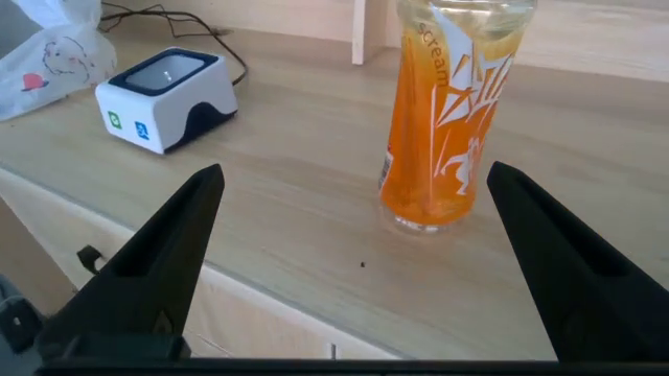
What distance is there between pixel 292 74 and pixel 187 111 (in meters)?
0.204

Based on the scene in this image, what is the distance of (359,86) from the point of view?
0.463 metres

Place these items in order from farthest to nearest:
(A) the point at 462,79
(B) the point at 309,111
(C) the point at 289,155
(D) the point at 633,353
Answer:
1. (B) the point at 309,111
2. (C) the point at 289,155
3. (A) the point at 462,79
4. (D) the point at 633,353

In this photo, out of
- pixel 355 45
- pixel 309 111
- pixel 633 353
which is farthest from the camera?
pixel 355 45

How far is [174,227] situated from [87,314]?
3.0cm

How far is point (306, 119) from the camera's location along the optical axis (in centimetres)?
39.4

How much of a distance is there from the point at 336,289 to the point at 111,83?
31.4cm

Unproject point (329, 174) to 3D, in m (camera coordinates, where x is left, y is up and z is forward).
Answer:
(0.001, 0.014, 0.312)

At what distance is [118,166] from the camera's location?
0.332 meters

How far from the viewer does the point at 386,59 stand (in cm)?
54.0

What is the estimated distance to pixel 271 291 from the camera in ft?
0.710

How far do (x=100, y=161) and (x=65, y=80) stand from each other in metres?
0.191

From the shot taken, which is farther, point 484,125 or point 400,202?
point 400,202

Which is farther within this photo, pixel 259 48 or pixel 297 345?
pixel 259 48

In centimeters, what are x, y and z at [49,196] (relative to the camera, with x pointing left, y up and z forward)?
(24.9, -0.5, 30.3)

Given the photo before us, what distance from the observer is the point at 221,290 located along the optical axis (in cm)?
24.2

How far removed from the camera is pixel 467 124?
0.609 ft

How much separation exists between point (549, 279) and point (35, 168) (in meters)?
0.424

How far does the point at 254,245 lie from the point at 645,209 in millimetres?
305

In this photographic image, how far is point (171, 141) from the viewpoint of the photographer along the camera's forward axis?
33.7 centimetres

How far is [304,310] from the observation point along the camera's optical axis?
0.206 metres

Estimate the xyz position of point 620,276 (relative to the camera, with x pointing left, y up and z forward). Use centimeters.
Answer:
(-6.3, -1.8, 7.4)

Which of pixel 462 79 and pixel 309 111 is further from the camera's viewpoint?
pixel 309 111
